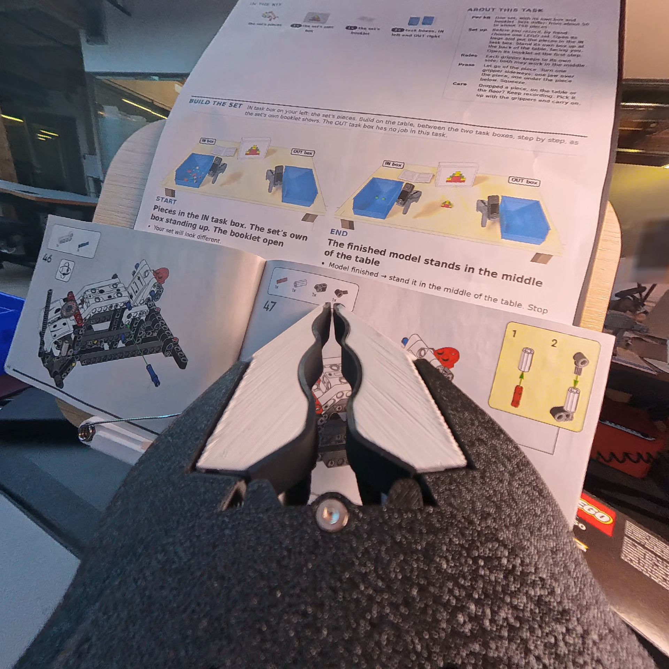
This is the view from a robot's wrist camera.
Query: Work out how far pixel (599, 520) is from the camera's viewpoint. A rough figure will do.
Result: Pixel (599, 520) lies at roughly 20 centimeters from the camera.
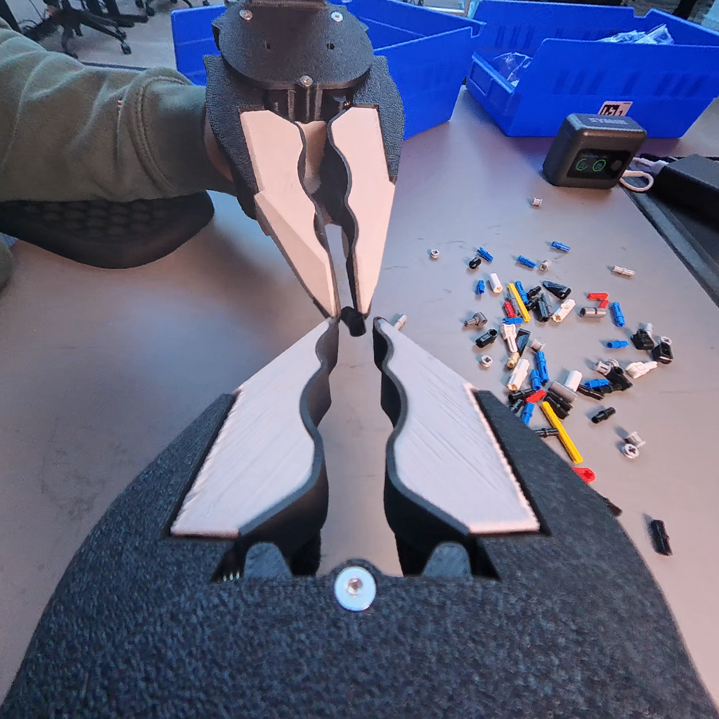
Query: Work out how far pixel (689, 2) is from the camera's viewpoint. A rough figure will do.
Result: Pixel (689, 2) lies at roughly 217 centimeters from the camera.
